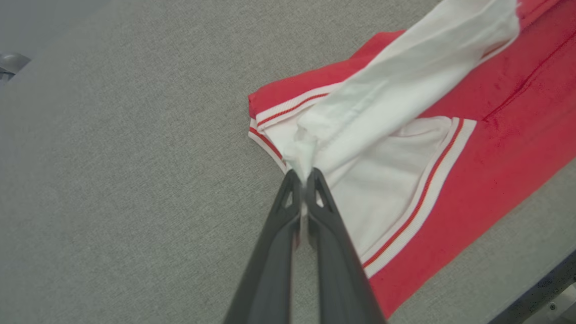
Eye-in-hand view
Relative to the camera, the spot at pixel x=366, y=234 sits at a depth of 184mm.
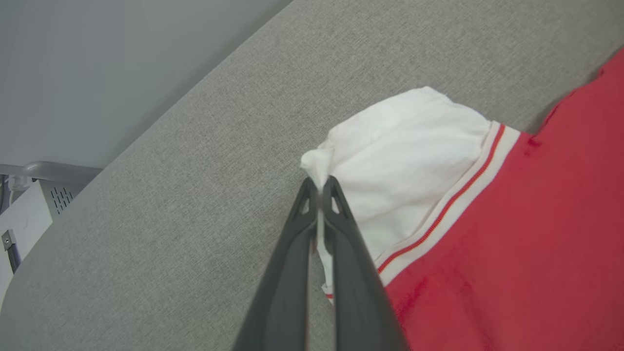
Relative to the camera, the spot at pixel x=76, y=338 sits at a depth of 198mm.
